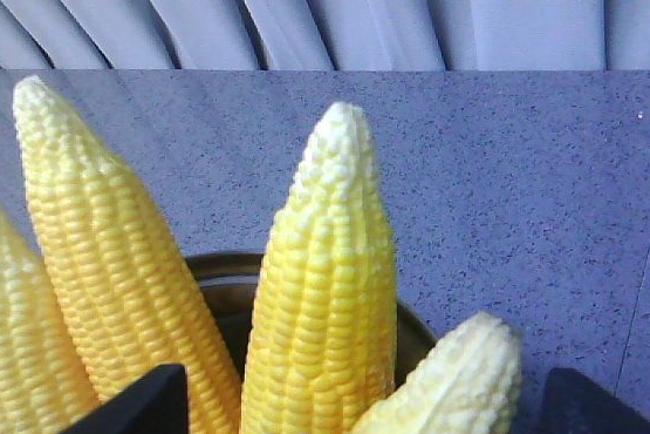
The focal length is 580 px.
- the corn seen at (320, 358) axial distance ahead of gripper (centimeters): 3.6
- the corn seen at (320, 358) offset left or right of the jaws (centimeters; count left as positive): +1.3
